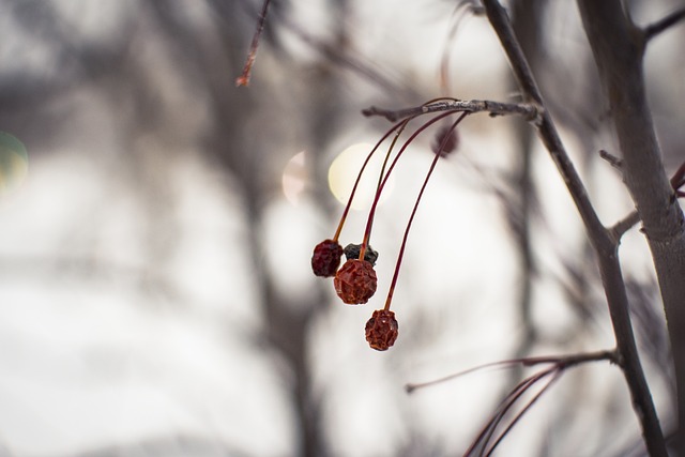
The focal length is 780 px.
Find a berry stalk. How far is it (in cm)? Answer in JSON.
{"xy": [415, 207], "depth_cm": 16.4}
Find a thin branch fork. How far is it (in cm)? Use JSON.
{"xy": [460, 106], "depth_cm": 14.2}
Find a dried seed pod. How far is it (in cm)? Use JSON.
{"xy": [355, 282], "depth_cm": 16.6}
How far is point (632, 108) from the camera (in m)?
0.143
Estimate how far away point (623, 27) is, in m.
0.138
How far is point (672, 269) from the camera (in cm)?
15.4
